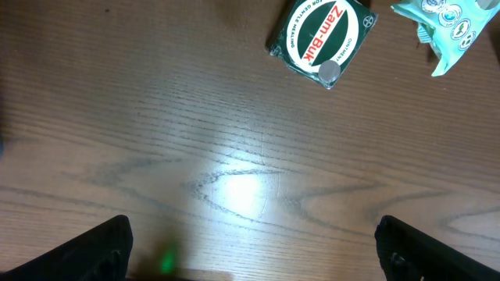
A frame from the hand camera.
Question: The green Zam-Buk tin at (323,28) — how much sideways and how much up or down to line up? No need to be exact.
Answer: 0.05 m to the right, 0.06 m up

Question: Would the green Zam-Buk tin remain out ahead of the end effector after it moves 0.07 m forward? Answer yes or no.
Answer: Yes

